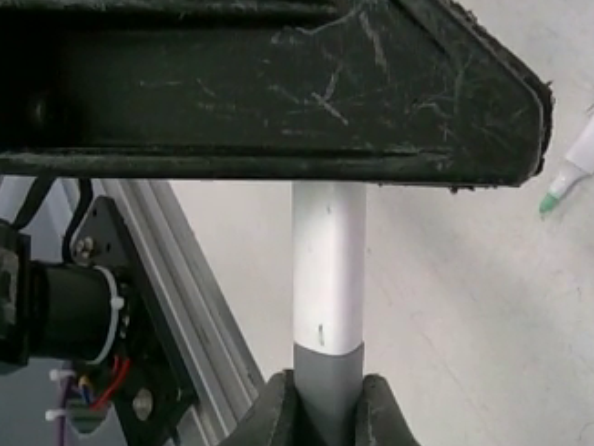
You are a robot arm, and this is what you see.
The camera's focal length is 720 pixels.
From the viewpoint of this photo, the spot at pixel <108, 375> is 19 inches away.
Of the spot at pixel <587, 10> and the spot at pixel <194, 270>, nearest the camera position is the spot at pixel <587, 10>.
The estimated distance from the spot at pixel <587, 10> to the spot at pixel <108, 375> is 14 inches.
The depth of the spot at pixel <390, 117> is 4 inches.
The spot at pixel <312, 317> is at a depth of 5 inches.
From where the picture was taken, the spot at pixel <390, 22> is about 4 inches away.
A string stretched from the spot at pixel <554, 197> to the spot at pixel <312, 317> would measure 6 inches.
